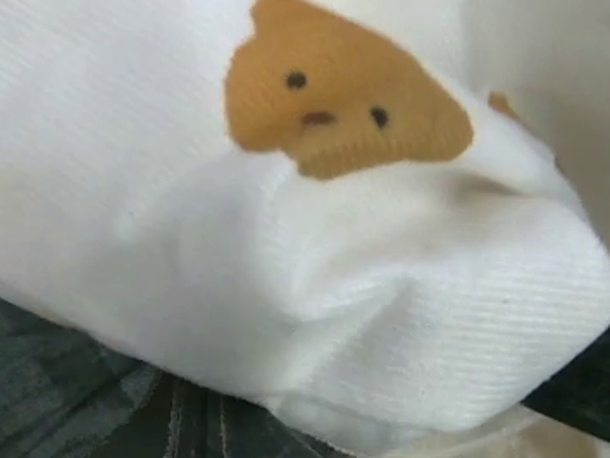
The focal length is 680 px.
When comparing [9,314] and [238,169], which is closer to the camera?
[238,169]

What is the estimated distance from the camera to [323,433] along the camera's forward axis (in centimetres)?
10.1

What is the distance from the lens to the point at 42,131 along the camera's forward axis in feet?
0.325

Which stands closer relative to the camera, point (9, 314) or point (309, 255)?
point (309, 255)

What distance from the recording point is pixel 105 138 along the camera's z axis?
3.82 inches

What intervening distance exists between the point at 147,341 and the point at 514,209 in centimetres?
5.9

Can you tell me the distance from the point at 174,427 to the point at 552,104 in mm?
115

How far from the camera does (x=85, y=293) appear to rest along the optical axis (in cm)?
10.2

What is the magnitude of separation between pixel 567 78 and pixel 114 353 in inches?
5.43

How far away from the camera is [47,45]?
100 millimetres

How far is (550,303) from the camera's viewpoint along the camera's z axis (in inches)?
4.00

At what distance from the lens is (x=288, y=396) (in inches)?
3.97

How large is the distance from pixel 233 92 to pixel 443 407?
54mm

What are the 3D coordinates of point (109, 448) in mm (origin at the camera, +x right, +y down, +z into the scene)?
(-26, 30, 87)

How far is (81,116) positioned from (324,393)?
0.178ft

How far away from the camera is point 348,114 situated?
0.100 metres

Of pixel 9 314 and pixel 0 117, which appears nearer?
pixel 0 117

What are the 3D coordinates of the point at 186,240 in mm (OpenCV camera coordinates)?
(-17, 2, 94)

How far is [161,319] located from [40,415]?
0.346 ft

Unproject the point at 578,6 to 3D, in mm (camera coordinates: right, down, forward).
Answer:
(55, -45, 150)

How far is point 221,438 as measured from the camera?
0.093 m
